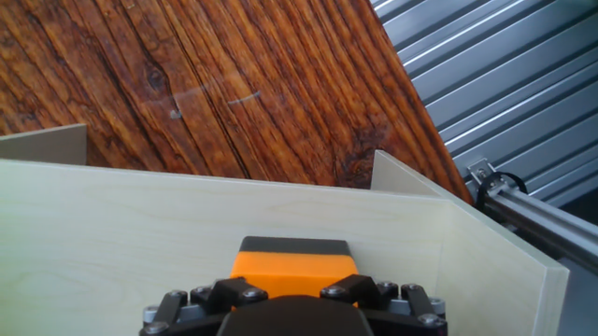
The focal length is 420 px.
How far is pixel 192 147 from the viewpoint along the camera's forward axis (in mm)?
551

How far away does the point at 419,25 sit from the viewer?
53.5cm

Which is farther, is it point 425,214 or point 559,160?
point 559,160

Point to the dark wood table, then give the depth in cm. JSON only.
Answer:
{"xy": [234, 84], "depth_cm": 53.9}

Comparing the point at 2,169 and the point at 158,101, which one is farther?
the point at 158,101

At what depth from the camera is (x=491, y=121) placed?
0.559 metres

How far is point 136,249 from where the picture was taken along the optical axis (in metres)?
0.308

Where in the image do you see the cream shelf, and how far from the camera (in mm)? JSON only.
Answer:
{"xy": [308, 224], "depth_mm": 307}

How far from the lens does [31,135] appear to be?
422 millimetres

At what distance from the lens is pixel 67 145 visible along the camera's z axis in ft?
1.629

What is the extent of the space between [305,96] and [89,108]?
10.82 inches

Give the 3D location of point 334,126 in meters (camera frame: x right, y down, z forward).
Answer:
(0.042, -0.050, 0.552)

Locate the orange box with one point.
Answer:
[294, 267]

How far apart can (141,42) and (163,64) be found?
1.47 inches

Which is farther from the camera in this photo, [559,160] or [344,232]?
[559,160]

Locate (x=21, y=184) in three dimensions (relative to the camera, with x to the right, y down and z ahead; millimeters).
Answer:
(-197, 14, 299)

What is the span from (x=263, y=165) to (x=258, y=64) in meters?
0.130

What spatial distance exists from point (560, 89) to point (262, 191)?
0.461 m

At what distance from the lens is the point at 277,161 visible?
55.8 centimetres

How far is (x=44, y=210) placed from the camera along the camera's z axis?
302 millimetres
